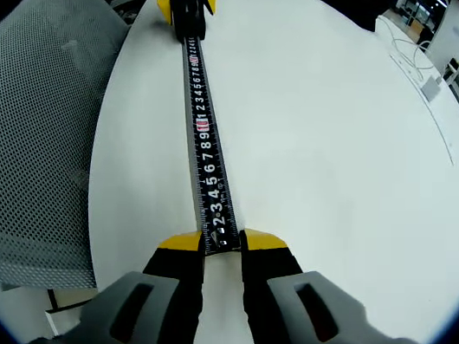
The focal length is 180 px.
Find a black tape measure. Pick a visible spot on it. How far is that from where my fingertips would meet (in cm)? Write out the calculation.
Where the fingertips would meet: at (223, 229), depth ~ 12.5 cm
Black tape measure: at (219, 227), depth ~ 11.9 cm
Forward = object depth - fingertip depth = 11.9 - 12.5 = -0.6 cm
Right of the fingertips ~ -0.3 cm
Down from the fingertips ~ -0.5 cm
Straight-line distance = sqrt(forward**2 + right**2 + down**2) = sqrt((-0.6)**2 + (-0.3)**2 + (-0.5)**2) = 0.8 cm
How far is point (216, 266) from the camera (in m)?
0.115
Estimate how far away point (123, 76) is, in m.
0.214
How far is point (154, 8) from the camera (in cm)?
33.9
